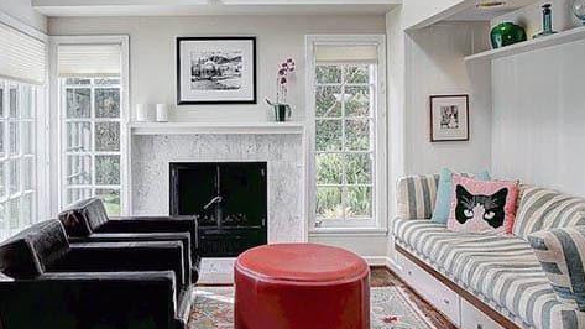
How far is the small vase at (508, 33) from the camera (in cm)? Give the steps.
Opposite edges: (489, 37), (525, 28)
True size ≈ 26.6 cm
Size in the image = √((525 − 489)² + (37 − 28)²) = 37 px
Focal length ≈ 590 px
Depth = focal length × true size / size in the image = 590 × 26.6 / 37 = 424.2 cm
